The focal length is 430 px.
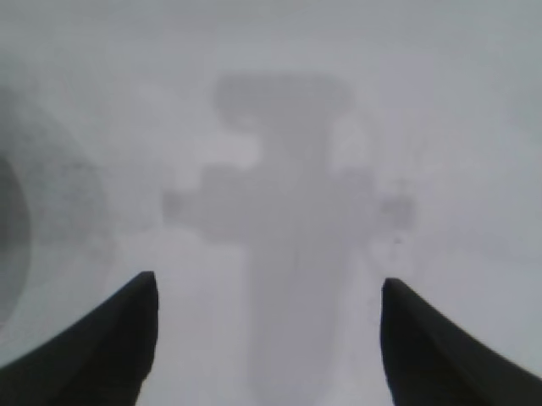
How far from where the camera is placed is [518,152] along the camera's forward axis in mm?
266

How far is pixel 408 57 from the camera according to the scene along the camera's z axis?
260mm

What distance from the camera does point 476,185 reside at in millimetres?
271

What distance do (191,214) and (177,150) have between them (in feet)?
0.14

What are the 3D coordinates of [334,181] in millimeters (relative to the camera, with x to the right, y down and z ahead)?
(38, -8, 275)

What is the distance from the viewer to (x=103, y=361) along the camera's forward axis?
87mm

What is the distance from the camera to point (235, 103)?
0.877 ft

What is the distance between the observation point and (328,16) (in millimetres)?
259

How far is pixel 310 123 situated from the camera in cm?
26.9

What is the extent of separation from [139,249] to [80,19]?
0.471 feet

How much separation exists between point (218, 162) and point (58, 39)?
4.64 inches

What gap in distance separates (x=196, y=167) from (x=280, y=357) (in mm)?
140

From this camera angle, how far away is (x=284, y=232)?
0.28 m

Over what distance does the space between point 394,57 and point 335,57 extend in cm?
3.5

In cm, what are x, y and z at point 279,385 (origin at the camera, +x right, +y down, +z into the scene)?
(0.4, 13.1, 29.9)

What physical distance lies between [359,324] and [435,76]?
16.5cm

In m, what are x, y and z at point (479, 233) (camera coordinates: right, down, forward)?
(0.130, 0.025, 0.276)

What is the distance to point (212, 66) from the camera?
10.37 inches
